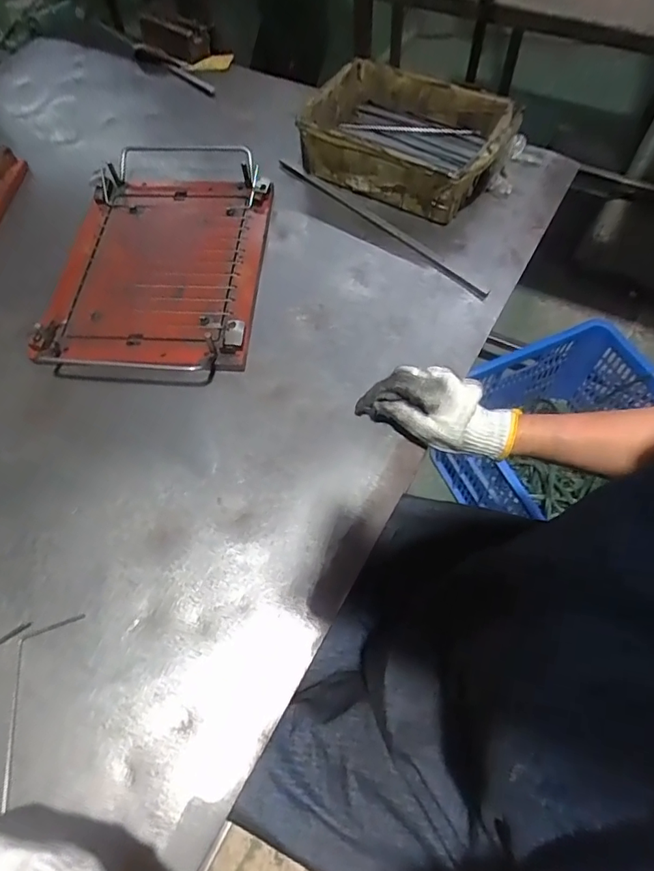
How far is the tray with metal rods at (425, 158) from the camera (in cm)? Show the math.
Edge pixels: (309, 99), (496, 170)
Physical span ≈ 26.9 cm
Span in the image = √((496 - 309)² + (170 - 99)²) = 200 px
Focal length ≈ 500 px
Depth = focal length × physical span / span in the image = 500 × 26.9 / 200 = 67.2 cm
